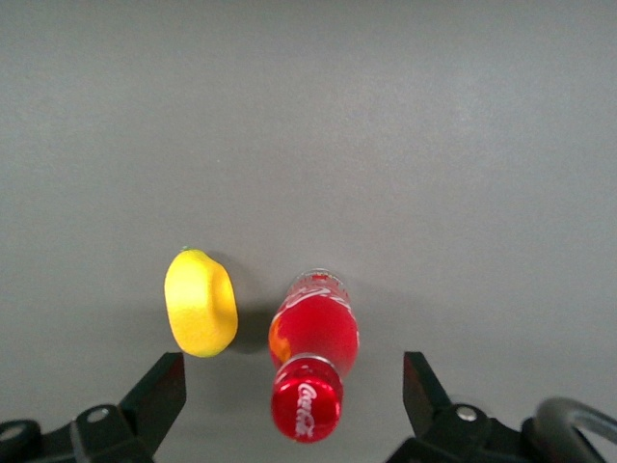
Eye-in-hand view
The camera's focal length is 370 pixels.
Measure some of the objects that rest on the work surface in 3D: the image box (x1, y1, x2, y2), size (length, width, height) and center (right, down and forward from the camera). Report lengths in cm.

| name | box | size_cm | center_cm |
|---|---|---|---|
| red coca-cola bottle | [269, 269, 359, 443] | [4.3, 3.4, 18.4] | [0.4, 5.0, 21.8] |

